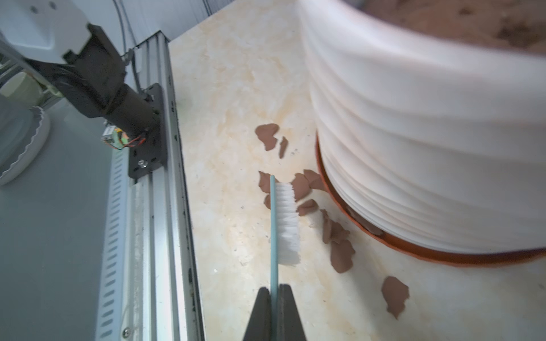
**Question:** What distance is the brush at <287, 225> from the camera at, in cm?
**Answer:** 10.9 cm

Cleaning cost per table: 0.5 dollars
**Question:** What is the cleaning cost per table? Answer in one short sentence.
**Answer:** The cleaning cost is 0.5 dollars per table.

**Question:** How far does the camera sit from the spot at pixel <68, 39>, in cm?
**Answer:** 22.0 cm

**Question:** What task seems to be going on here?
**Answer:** The robot seems to be sweeping up the brown bits scattered on the table.

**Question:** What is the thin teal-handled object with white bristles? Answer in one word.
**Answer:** Brush

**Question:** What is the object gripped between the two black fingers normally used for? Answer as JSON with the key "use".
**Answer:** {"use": "brushing or scrubbing things clean"}

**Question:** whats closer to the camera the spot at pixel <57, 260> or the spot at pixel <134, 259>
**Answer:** the spot at pixel <134, 259>

